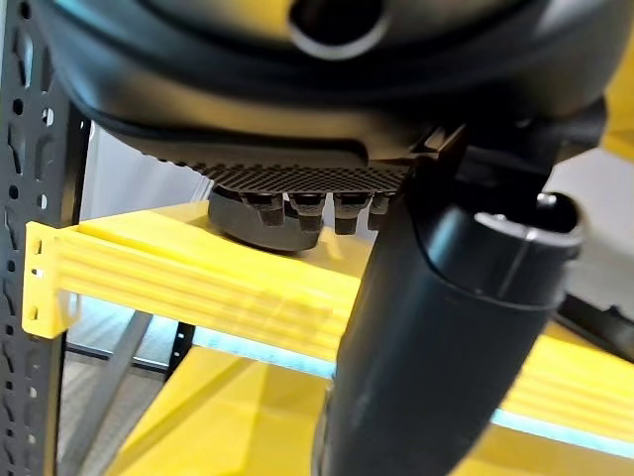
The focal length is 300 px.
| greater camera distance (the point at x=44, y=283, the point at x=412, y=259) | the point at x=44, y=283 |
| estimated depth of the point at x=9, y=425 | 11.4 inches |
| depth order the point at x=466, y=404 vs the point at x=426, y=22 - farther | the point at x=466, y=404 |
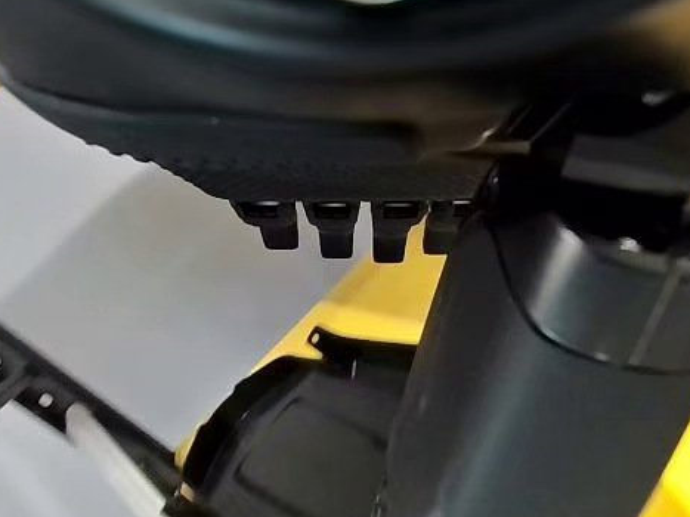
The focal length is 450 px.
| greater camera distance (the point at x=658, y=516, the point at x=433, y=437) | the point at x=658, y=516 |
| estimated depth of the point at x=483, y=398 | 2.4 inches |
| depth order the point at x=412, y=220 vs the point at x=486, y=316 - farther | the point at x=412, y=220 |
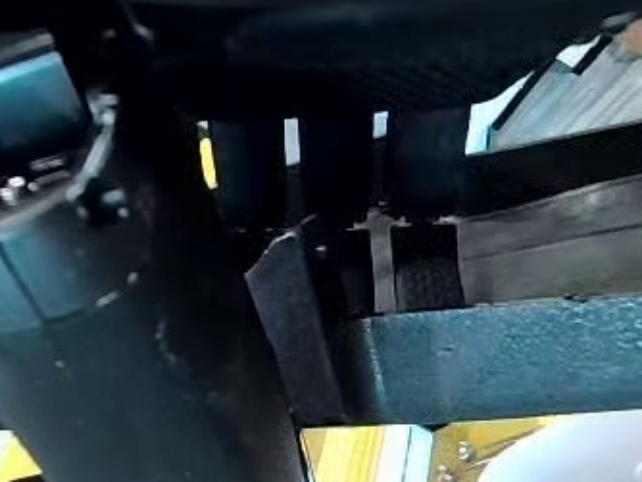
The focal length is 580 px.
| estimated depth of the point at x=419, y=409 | 3.6 inches |
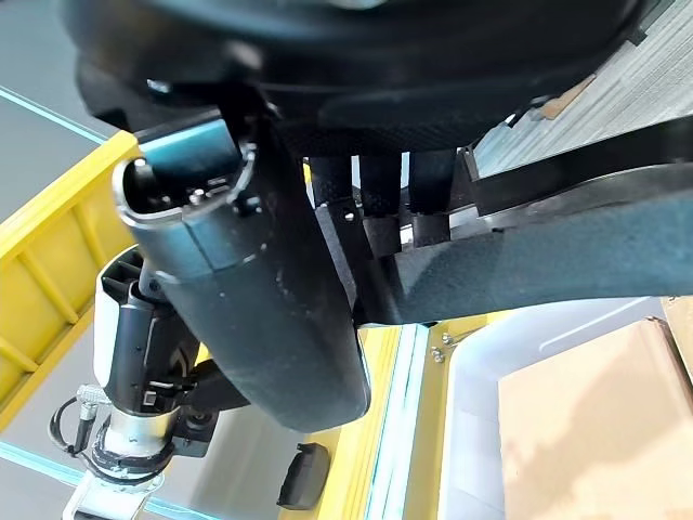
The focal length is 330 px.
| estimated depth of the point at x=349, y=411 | 3.6 inches |
